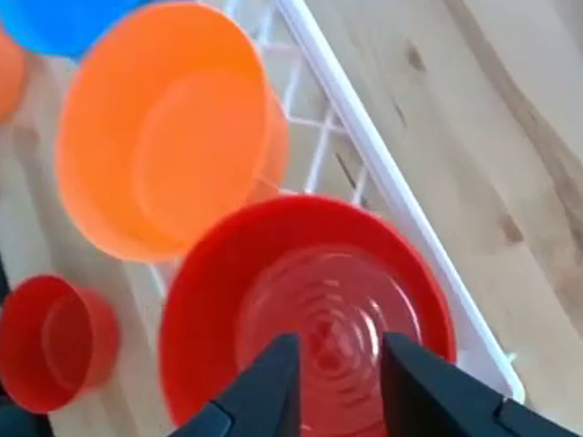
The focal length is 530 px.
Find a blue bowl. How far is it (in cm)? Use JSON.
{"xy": [56, 13], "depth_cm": 30.6}
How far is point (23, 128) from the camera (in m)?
0.553
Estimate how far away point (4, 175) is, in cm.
55.9
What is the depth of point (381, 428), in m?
0.223
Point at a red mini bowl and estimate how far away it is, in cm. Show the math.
Position in the image: (56, 348)
Edges: (56, 278), (56, 408)
Size in pixels = 408 − 278 = 130 px
Actual size ≈ 11.6 cm
Distance from the camera = focal length × actual size ÷ size in pixels = 530 × 11.6 ÷ 130 = 47.3 cm
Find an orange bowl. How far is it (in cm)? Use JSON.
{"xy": [171, 149], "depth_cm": 27.6}
